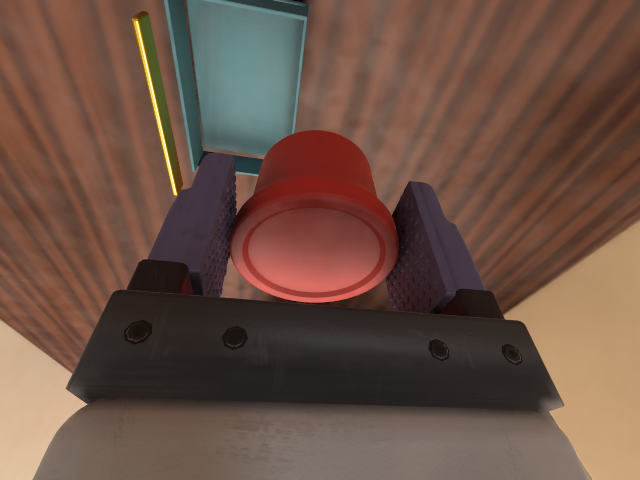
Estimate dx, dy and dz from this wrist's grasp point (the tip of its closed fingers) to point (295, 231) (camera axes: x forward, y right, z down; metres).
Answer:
(-0.021, -0.007, 0.012)

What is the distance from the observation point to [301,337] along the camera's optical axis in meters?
0.063

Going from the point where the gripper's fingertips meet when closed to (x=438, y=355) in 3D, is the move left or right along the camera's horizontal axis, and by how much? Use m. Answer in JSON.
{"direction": "right", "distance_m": 0.027}

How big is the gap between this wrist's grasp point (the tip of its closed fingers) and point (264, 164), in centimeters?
2.8

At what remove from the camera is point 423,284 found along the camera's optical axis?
0.332 ft

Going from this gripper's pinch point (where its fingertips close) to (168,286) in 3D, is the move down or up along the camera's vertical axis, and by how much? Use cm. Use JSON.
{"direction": "down", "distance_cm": 2.6}

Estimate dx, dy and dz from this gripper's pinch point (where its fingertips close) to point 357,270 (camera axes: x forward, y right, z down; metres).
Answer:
(-0.004, 0.017, 0.027)

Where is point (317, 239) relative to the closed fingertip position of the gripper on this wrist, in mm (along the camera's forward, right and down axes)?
(-18, 0, 15)

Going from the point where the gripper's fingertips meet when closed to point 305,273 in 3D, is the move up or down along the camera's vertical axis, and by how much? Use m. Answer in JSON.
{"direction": "down", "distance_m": 0.029}

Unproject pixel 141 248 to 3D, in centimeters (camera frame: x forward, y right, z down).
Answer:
(49.5, -28.6, 1.4)

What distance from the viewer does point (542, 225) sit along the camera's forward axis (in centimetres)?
45.5

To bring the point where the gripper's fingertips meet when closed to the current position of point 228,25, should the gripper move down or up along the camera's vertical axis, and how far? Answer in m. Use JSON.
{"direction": "up", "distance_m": 0.169}

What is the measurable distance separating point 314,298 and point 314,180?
6.0 centimetres

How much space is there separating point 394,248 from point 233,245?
0.059 meters

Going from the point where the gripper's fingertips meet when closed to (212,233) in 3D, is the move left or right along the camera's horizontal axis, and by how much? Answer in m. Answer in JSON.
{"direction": "left", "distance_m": 0.029}

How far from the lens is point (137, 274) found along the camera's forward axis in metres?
0.072

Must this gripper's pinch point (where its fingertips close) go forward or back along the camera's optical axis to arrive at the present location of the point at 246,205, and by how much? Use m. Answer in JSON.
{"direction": "back", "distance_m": 0.025}

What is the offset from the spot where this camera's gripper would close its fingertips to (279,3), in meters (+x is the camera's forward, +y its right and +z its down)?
(0.110, -0.030, -0.169)

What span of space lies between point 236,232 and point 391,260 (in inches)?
2.30

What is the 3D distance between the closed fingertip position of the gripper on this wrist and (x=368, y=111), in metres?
0.239
